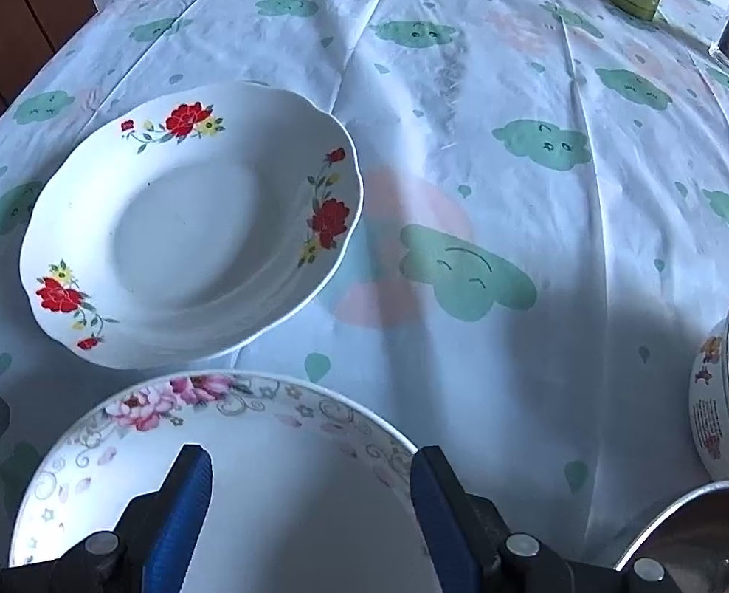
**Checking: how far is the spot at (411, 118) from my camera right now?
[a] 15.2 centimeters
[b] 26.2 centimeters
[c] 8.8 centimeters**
[b] 26.2 centimeters

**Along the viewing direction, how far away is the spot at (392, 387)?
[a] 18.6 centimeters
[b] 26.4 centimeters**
[a] 18.6 centimeters

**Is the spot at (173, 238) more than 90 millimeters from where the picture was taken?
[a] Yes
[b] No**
[a] Yes

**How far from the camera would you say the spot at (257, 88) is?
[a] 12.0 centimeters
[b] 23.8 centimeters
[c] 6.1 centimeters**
[b] 23.8 centimeters

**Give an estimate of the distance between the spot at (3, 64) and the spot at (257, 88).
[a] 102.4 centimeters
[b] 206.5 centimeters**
[b] 206.5 centimeters

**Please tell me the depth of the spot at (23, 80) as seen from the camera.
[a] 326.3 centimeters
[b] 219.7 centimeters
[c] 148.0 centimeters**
[c] 148.0 centimeters

